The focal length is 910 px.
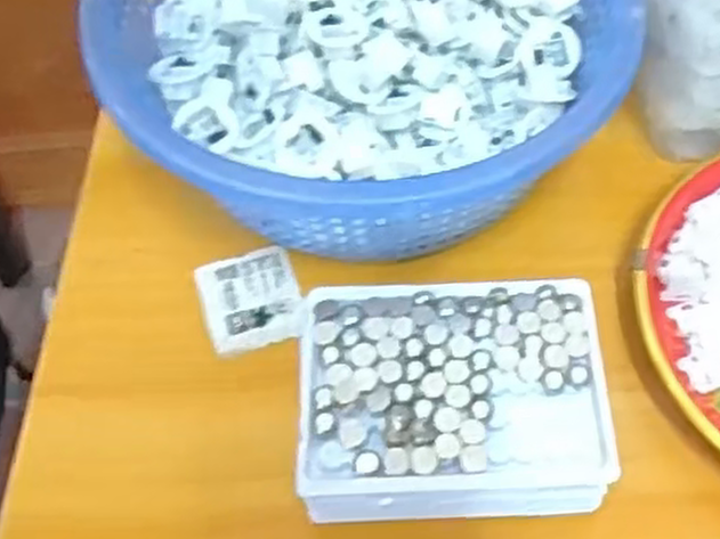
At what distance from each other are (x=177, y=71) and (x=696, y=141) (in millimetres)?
293

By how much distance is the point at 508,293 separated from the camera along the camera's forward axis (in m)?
0.413

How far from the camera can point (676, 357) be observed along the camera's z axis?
0.442 m

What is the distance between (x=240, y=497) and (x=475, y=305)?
13.9 centimetres

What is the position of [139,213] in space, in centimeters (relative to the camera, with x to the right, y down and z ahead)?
(-11.9, -3.1, 50.9)

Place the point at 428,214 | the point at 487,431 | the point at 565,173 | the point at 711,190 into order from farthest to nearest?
the point at 565,173, the point at 711,190, the point at 428,214, the point at 487,431

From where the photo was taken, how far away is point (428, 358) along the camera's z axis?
1.303ft

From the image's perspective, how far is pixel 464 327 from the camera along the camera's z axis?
1.328 ft

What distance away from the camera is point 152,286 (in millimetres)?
489

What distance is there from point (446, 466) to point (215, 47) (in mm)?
268

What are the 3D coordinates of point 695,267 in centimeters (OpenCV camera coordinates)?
(17.6, -0.1, 46.1)

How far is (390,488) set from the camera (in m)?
0.369

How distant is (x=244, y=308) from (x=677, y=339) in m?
0.222

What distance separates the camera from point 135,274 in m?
0.492

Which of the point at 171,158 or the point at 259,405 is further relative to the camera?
the point at 259,405

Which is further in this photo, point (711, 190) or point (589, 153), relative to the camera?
point (589, 153)

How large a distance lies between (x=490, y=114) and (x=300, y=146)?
0.371ft

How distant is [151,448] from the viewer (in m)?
0.431

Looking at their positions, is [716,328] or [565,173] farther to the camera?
[565,173]

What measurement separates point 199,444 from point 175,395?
28 mm

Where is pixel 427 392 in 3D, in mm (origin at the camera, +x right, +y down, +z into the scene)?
(29, 52, 388)

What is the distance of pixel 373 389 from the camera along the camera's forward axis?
0.389m

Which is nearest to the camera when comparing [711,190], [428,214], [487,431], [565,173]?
[487,431]
